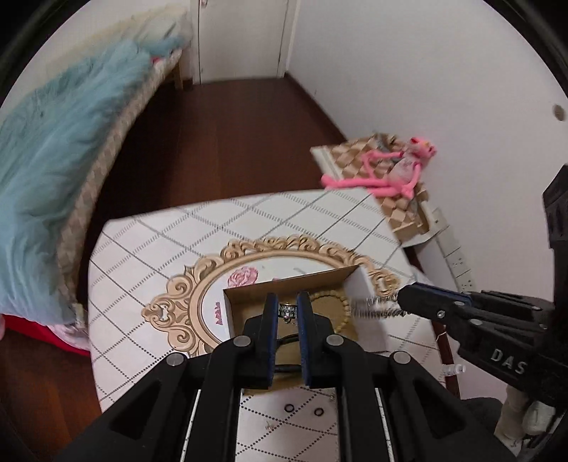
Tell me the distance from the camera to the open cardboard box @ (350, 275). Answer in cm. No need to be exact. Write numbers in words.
Thirty centimetres

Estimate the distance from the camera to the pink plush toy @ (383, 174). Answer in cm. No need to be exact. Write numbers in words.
Eighty-two centimetres

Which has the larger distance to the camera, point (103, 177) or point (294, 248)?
Point (103, 177)

